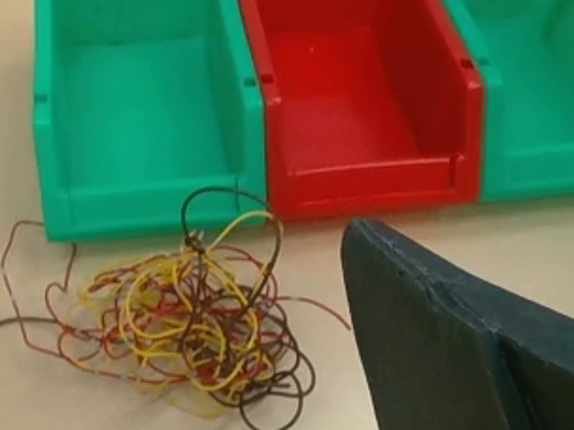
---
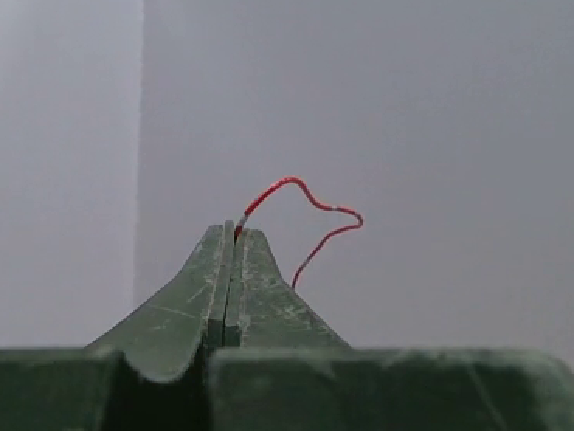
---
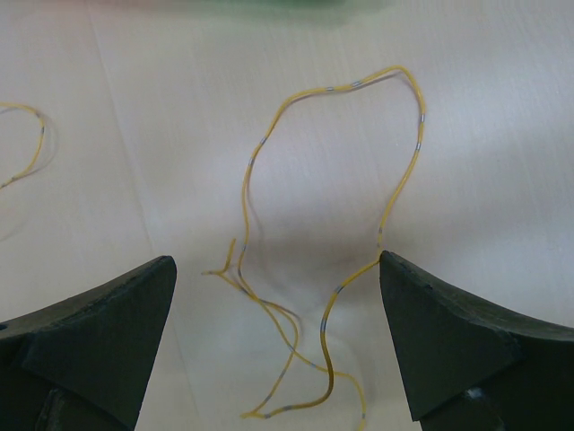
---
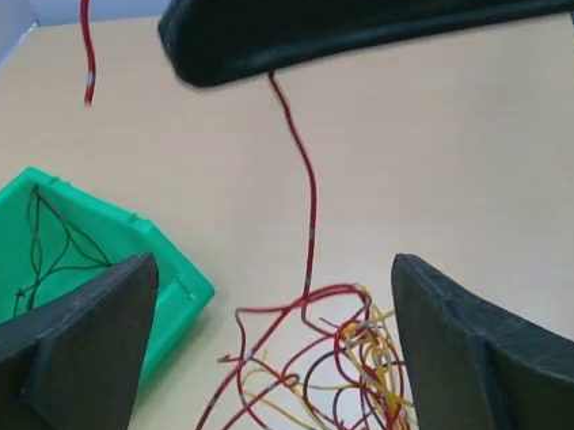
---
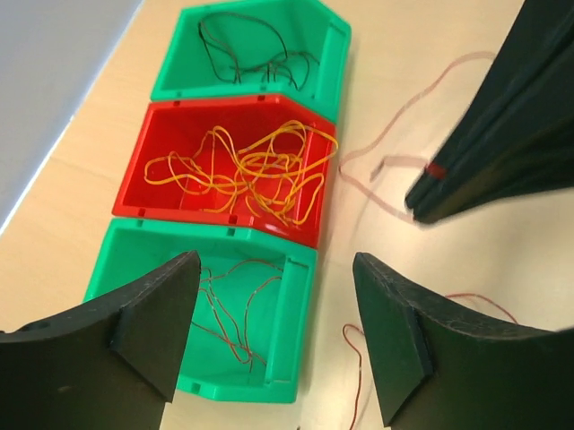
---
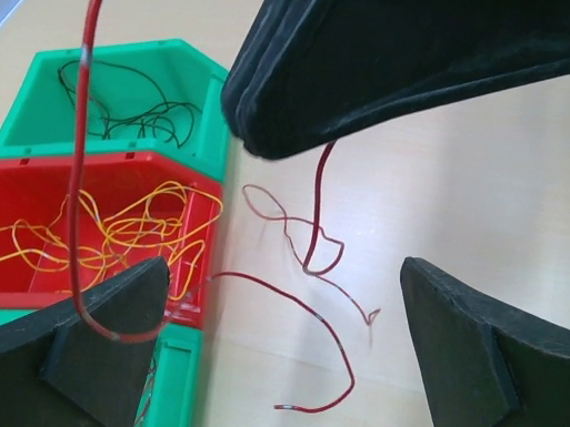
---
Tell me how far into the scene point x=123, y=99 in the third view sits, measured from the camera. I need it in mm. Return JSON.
{"result_mm": 209}

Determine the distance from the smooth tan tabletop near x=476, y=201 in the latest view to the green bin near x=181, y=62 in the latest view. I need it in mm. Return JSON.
{"result_mm": 283}

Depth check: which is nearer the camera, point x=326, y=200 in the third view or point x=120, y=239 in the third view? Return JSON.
{"result": "point x=326, y=200 in the third view"}

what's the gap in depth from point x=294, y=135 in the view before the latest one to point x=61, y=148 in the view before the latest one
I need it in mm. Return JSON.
{"result_mm": 160}

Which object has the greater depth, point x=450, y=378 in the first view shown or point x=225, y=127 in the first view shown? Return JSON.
{"result": "point x=225, y=127 in the first view shown"}

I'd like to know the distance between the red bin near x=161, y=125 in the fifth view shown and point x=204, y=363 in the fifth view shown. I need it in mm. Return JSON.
{"result_mm": 228}

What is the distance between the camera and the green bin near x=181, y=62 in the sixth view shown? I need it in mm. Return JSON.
{"result_mm": 396}

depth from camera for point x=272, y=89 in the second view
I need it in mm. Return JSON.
{"result_mm": 741}

